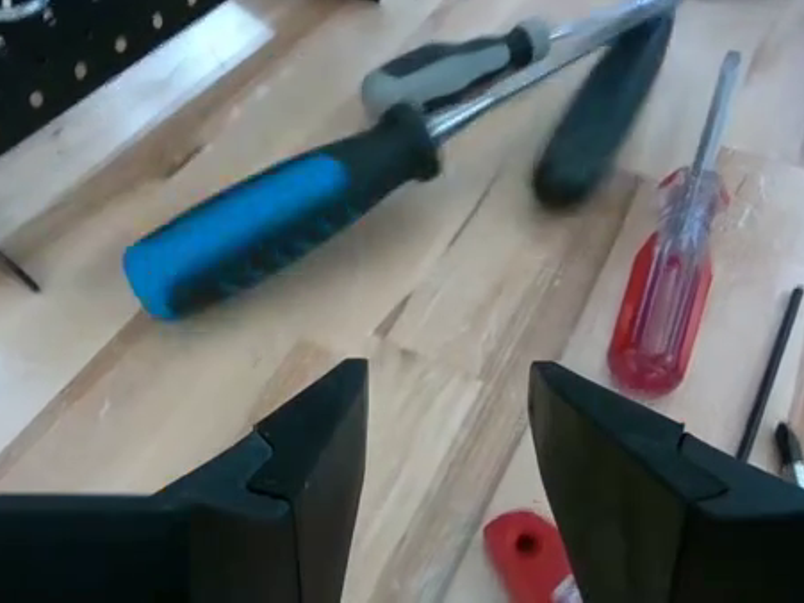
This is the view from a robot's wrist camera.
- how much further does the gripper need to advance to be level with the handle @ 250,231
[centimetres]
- About 10.4 centimetres, forward only.
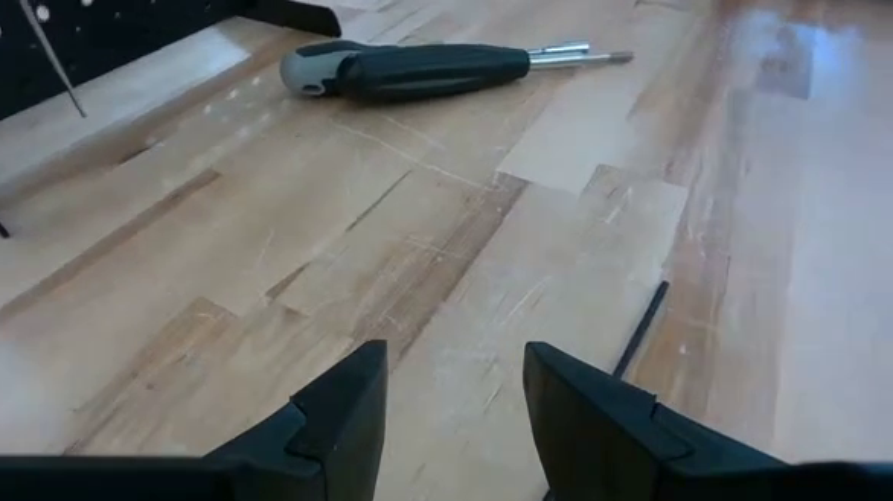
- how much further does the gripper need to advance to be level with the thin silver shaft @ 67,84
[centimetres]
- About 20.3 centimetres, forward only.
